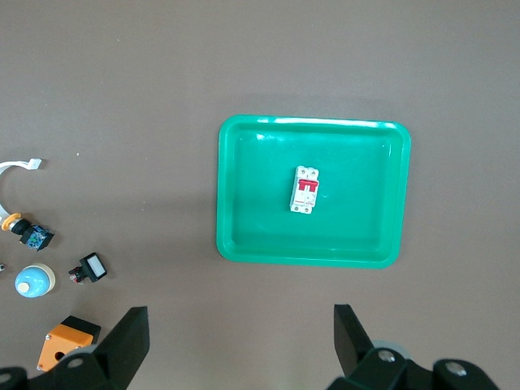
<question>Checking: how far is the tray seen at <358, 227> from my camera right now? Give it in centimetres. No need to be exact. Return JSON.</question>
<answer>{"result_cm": 59}</answer>
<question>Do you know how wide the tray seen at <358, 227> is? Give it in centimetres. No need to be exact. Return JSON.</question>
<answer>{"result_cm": 34}</answer>
